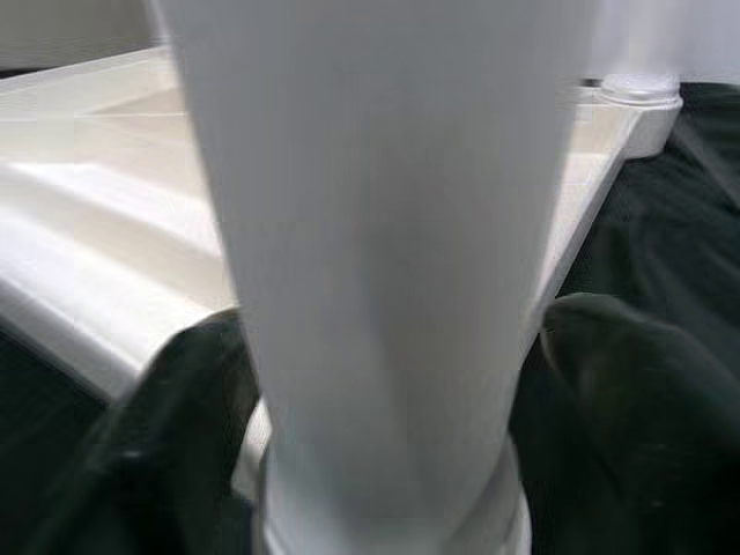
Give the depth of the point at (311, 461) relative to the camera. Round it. 7 centimeters
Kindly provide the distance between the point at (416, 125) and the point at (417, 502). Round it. 5 centimeters
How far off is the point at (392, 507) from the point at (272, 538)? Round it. 3 centimeters
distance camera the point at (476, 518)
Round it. 8 centimeters
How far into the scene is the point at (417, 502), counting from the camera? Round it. 7 centimeters
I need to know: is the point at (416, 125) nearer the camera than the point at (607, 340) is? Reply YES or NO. YES
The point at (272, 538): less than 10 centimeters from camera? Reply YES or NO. YES
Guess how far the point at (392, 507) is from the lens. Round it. 7 centimeters
